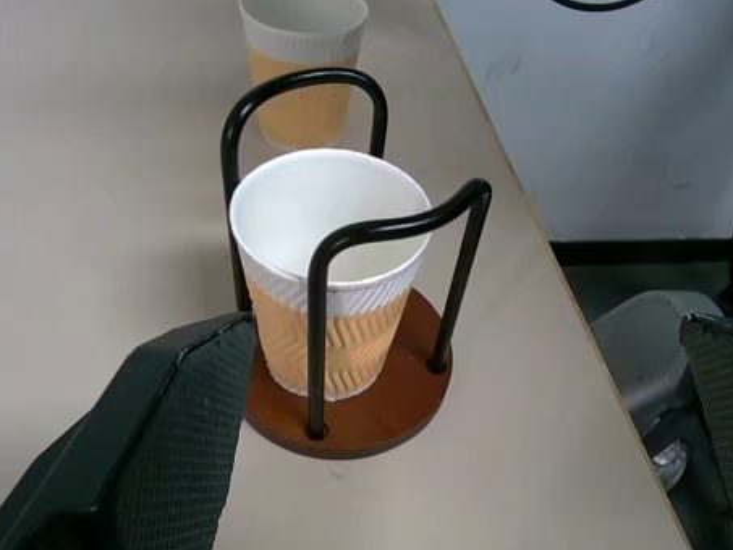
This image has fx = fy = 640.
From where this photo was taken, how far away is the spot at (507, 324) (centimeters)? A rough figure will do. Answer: 33 cm or so.
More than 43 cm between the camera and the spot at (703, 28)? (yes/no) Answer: Yes.
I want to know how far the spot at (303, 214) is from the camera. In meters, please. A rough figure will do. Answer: The depth is 0.28 m.
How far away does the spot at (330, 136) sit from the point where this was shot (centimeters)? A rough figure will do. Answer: Roughly 42 cm.
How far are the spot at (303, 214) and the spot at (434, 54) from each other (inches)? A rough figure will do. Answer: Somewhere around 11 in.
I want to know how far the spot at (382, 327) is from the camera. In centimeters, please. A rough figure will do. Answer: Its depth is about 25 cm.
